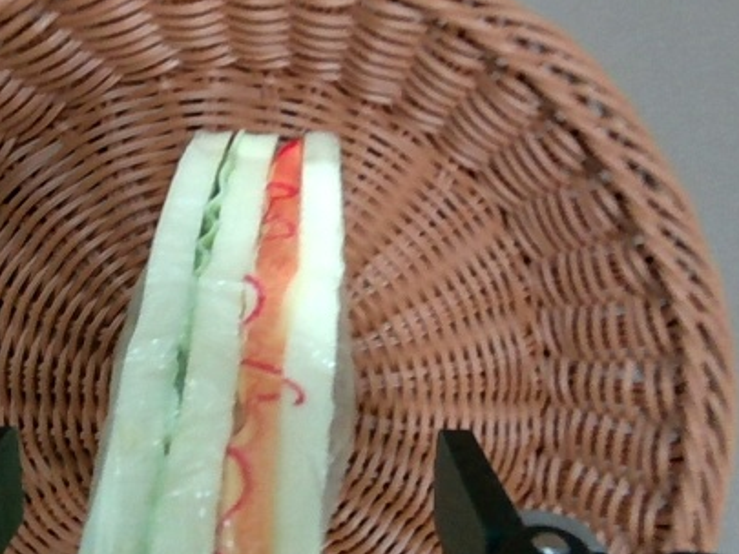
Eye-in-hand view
In a left-right mirrored copy of this photo, which side shows the basket located at (519, 205), left or right?
Options: right | left
Answer: left
The sandwich located at (227, 405) would fall on which page of a book spread, left or right, if the image is printed as-is?
Options: left | right
Answer: left
If this photo were flipped top-to-bottom, on which side of centre would the sandwich located at (227, 405) be: right or left?
Options: right | left
Answer: left
